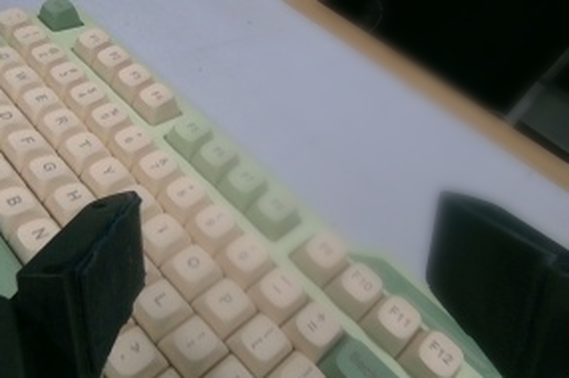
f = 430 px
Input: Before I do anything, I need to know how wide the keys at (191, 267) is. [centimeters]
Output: Maybe 1.6 cm.
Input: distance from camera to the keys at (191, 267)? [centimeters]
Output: Looks like 16.3 cm.
